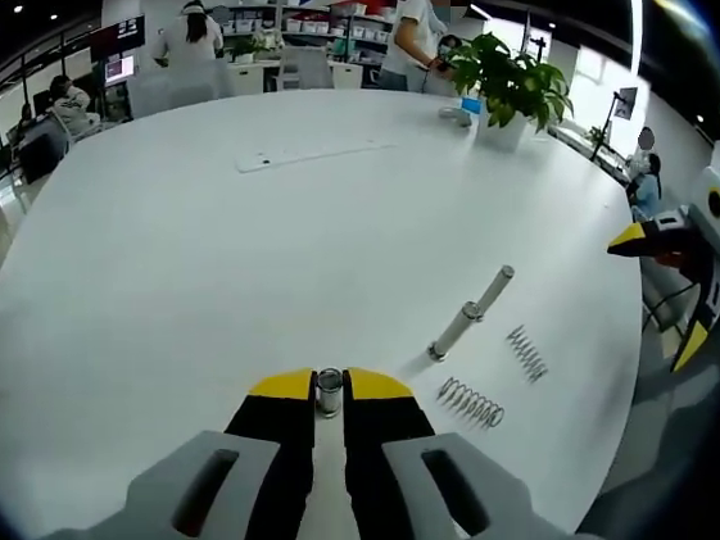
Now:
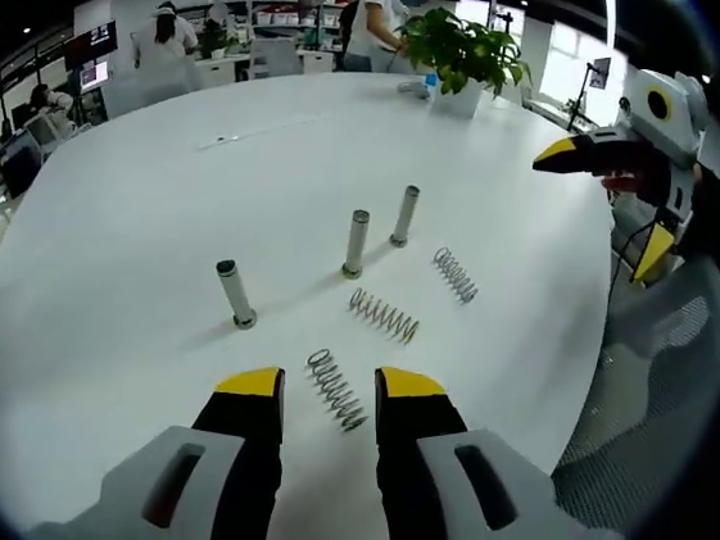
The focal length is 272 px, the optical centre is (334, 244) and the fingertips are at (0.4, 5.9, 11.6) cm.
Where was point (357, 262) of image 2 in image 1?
[447, 347]
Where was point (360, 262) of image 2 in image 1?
[443, 342]
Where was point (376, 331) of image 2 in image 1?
[461, 417]
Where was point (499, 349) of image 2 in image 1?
[557, 425]
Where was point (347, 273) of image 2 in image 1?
[432, 355]
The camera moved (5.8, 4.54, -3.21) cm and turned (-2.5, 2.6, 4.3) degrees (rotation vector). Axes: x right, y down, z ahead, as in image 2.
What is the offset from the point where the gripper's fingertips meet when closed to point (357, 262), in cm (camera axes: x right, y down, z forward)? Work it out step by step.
Same point in image 1: (447, 347)
Lens distortion: too large to triangulate
Estimated depth ≈ 20.7 cm
Right of the camera = (x - centre x) · depth / focal length = (357 - 334) · 20.7 / 272 = 1.8 cm
Down from the camera = (y - centre y) · depth / focal length = (262 - 244) · 20.7 / 272 = 1.4 cm
Offset = (right, down, depth) - fingertips = (1.8, 1.4, 20.7) - (0.4, 5.9, 11.6) = (1.4, -4.5, 9.1) cm
Would the fingertips close on that exact spot? no
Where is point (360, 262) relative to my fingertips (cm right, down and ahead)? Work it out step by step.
Same point in image 1: (443, 342)
Lens distortion: too large to triangulate
Estimated depth ≈ 20.9 cm
Right of the camera = (x - centre x) · depth / focal length = (360 - 334) · 20.9 / 272 = 2.0 cm
Down from the camera = (y - centre y) · depth / focal length = (262 - 244) · 20.9 / 272 = 1.4 cm
Offset = (right, down, depth) - fingertips = (2.0, 1.4, 20.9) - (0.4, 5.9, 11.6) = (1.6, -4.5, 9.3) cm
Would the fingertips close on that exact spot? no
